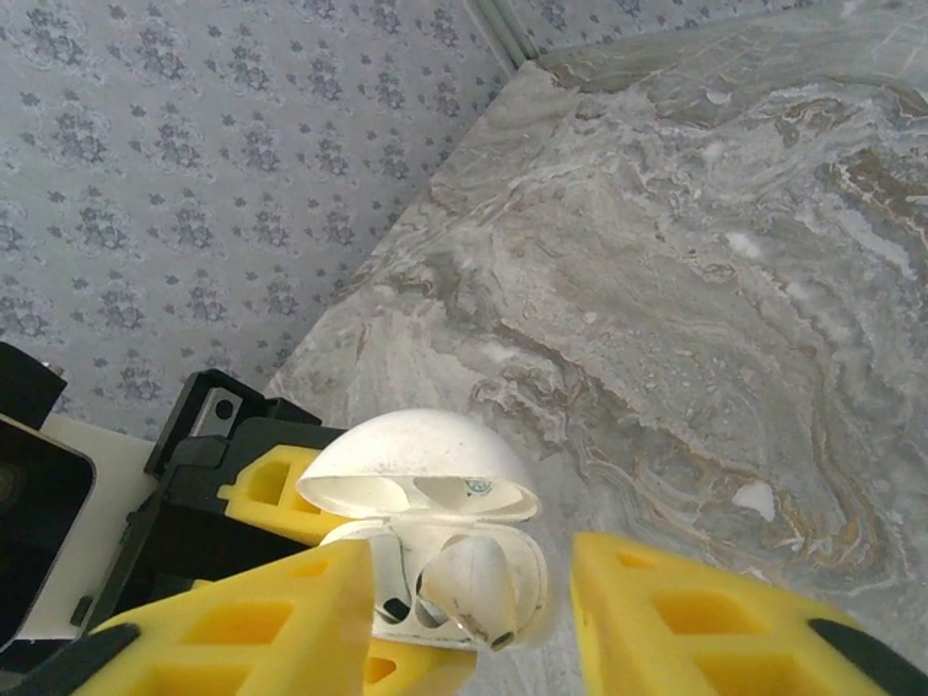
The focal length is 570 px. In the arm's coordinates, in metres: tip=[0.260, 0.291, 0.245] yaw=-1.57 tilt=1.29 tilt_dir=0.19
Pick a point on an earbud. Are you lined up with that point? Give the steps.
Earbud: at (466, 583)
Going straight down, the gripper lands at: (485, 571)
Error right in the picture ≈ -0.003 m
Error up in the picture ≈ -0.002 m
Picture right, in the arm's axes = (cos(yaw), sin(yaw)) = (cos(-1.57), sin(-1.57)) = (0.001, -1.000)
Picture up, in the arm's axes = (-sin(yaw), cos(yaw)) = (1.000, 0.001)
Move = error right × picture right + error up × picture up = -0.003 × (0.001, -1.000) + (-0.002) × (1.000, 0.001) = (-0.002, 0.003) m
New position = tip + move = (0.260, 0.291) + (-0.002, 0.003) = (0.258, 0.294) m
Length of the move = √((-0.002)² + 0.003²) = 0.004 m
Lined up (within 0.02 m)? 0.004 < 0.02, so yes
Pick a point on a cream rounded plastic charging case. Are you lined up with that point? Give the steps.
Cream rounded plastic charging case: at (421, 474)
Going straight down, the gripper lands at: (485, 571)
Error right in the picture ≈ -0.003 m
Error up in the picture ≈ 0.012 m
Picture right, in the arm's axes = (cos(yaw), sin(yaw)) = (cos(-1.57), sin(-1.57)) = (0.001, -1.000)
Picture up, in the arm's axes = (-sin(yaw), cos(yaw)) = (1.000, 0.001)
Move = error right × picture right + error up × picture up = -0.003 × (0.001, -1.000) + 0.012 × (1.000, 0.001) = (0.012, 0.003) m
New position = tip + move = (0.260, 0.291) + (0.012, 0.003) = (0.272, 0.294) m
Length of the move = √(0.012² + 0.003²) = 0.012 m
Lined up (within 0.02 m)? 0.012 < 0.02, so yes
